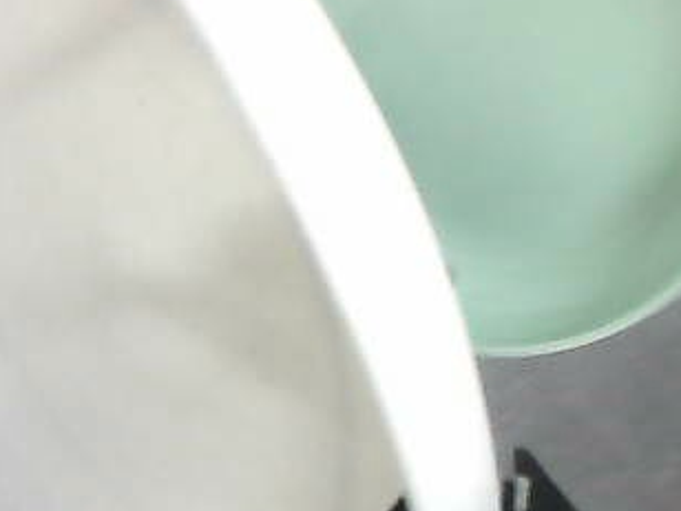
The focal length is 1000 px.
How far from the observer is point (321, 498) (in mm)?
160

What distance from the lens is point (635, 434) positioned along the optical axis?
13.71 inches

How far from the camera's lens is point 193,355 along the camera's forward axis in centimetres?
17.1

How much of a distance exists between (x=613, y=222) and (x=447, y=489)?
211 millimetres

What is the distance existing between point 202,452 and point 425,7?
179 mm

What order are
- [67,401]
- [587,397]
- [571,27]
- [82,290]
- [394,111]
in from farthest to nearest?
1. [587,397]
2. [394,111]
3. [571,27]
4. [67,401]
5. [82,290]

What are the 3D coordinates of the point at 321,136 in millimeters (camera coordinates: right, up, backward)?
(-2, 10, -84)

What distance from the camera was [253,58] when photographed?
0.082m

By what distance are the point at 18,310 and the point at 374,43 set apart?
0.159 meters

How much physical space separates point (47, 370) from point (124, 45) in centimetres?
9.0

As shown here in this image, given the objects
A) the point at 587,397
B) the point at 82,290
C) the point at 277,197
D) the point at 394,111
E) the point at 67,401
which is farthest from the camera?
the point at 587,397

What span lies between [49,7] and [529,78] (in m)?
0.175

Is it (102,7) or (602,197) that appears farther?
(602,197)

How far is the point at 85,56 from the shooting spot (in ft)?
0.507

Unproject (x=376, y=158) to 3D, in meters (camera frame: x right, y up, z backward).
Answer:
(0.003, 0.008, -0.087)

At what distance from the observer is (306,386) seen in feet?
0.501

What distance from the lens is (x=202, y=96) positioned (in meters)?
0.140

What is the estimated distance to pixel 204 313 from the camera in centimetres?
16.2

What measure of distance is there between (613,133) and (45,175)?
16.8cm

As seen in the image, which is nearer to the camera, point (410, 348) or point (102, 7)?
point (410, 348)

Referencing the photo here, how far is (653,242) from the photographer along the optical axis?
277 millimetres

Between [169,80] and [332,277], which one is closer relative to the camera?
[332,277]

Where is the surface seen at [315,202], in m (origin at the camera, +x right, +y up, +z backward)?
(-0.002, 0.004, -0.082)
